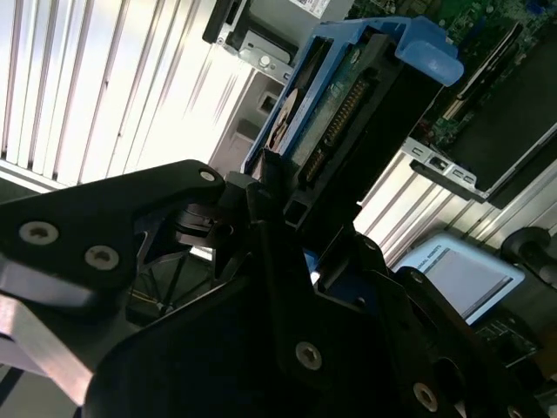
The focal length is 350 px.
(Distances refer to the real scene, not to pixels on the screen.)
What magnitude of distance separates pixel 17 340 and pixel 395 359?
7.7 centimetres

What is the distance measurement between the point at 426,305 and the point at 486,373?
26 millimetres

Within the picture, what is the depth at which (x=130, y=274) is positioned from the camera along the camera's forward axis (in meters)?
0.069

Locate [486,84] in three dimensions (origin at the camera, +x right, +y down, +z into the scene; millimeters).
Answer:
(281, -164, 457)

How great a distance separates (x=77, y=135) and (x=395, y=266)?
0.573 metres

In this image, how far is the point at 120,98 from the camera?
0.499 meters

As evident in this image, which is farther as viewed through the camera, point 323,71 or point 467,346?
point 323,71

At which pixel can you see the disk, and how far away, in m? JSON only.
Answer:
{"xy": [339, 114], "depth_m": 0.119}

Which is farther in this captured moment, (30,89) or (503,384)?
(30,89)

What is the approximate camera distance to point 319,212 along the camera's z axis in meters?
0.126

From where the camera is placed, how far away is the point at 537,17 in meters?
0.416

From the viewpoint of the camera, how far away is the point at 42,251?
0.064 meters

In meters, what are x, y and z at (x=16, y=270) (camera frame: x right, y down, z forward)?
(-0.047, 0.011, 0.061)

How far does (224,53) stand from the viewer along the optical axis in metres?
0.464

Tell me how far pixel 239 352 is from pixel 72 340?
0.030 m

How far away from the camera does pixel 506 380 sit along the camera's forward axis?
8.8 centimetres

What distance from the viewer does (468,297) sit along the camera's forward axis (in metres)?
0.661

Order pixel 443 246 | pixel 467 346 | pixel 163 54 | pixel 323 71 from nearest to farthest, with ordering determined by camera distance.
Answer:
pixel 467 346 → pixel 323 71 → pixel 163 54 → pixel 443 246
